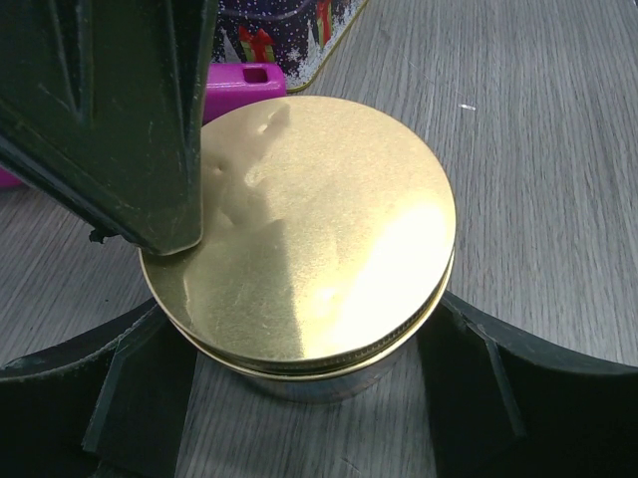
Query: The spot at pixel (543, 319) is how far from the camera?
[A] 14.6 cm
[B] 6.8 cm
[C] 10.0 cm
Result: [A] 14.6 cm
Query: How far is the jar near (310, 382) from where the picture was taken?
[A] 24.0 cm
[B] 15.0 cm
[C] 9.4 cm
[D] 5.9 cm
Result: [C] 9.4 cm
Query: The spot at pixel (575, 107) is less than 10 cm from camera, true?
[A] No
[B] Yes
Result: [A] No
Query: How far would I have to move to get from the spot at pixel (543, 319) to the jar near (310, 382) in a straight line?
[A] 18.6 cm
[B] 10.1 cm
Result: [B] 10.1 cm
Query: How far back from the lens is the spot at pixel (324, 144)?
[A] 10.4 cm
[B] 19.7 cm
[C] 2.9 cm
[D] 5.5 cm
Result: [A] 10.4 cm
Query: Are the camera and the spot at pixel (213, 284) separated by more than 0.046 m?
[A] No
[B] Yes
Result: [B] Yes
